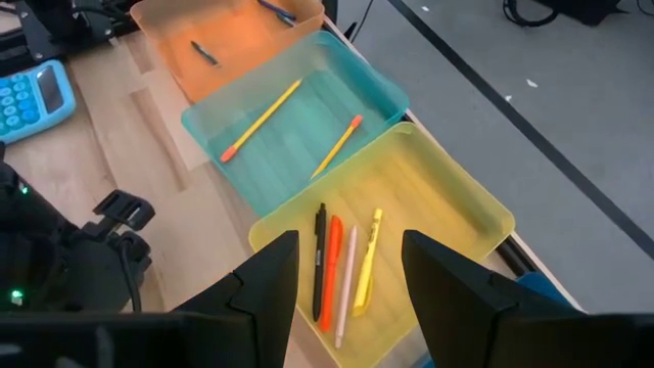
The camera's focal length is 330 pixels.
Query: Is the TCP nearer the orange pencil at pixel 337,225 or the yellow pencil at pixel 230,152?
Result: The orange pencil.
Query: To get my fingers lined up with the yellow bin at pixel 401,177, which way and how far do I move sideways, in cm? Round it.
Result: 10cm to the right.
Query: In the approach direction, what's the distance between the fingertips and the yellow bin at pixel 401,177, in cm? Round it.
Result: Approx. 36cm.
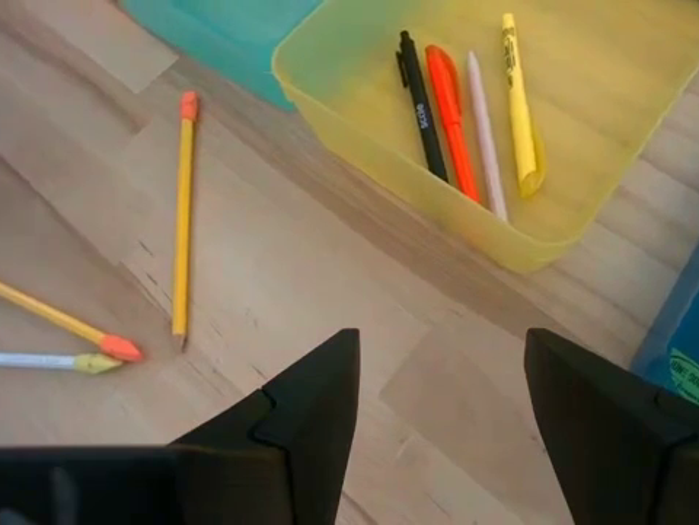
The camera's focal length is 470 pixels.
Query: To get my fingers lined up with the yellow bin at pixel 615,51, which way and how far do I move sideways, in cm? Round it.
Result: 13cm to the right.
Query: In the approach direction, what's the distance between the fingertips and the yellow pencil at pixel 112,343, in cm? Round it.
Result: Approx. 14cm.
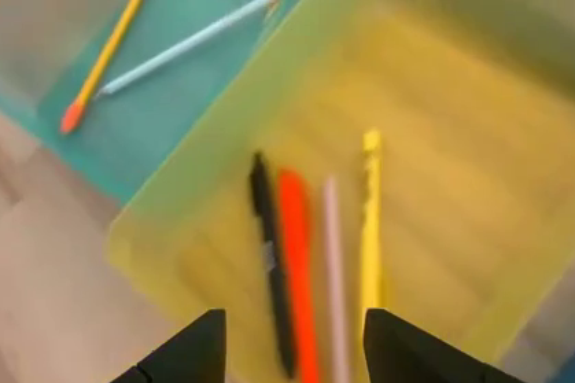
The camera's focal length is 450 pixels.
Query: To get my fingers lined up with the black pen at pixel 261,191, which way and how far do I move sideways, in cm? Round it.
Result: 1cm to the left.
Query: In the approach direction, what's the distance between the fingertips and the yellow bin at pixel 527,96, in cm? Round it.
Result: Approx. 20cm.
